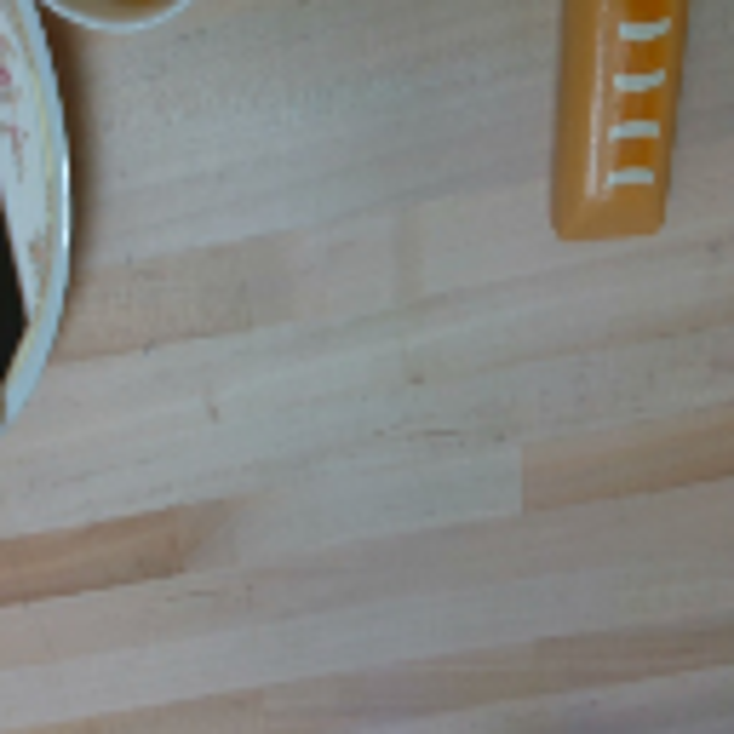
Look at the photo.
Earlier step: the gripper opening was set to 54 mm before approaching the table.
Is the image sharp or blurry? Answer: Blurry
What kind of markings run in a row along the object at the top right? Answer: Stripes
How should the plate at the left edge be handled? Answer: Grip its rim gently, keeping it level.
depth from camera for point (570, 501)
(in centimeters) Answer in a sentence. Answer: It's about 40.1 cm away.
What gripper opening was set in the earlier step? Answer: The gripper opening was set to 54 mm.
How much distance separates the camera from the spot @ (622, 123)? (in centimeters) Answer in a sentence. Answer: It's roughly 30.6 cm from the lens.
